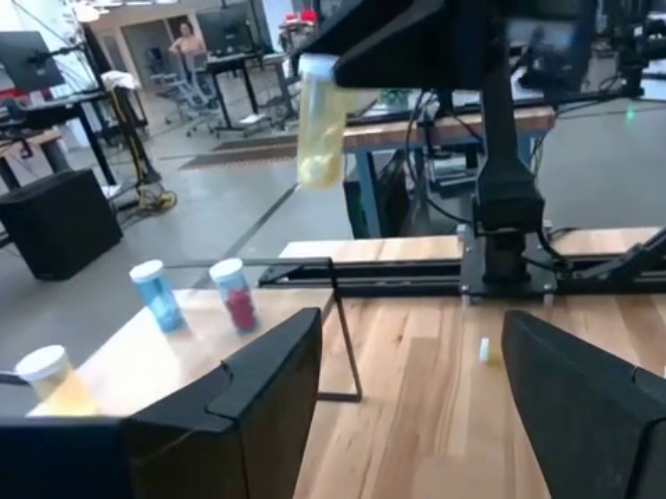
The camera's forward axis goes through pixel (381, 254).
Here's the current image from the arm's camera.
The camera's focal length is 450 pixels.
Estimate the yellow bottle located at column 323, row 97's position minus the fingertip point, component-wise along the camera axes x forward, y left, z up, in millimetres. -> (72, 33, 82)
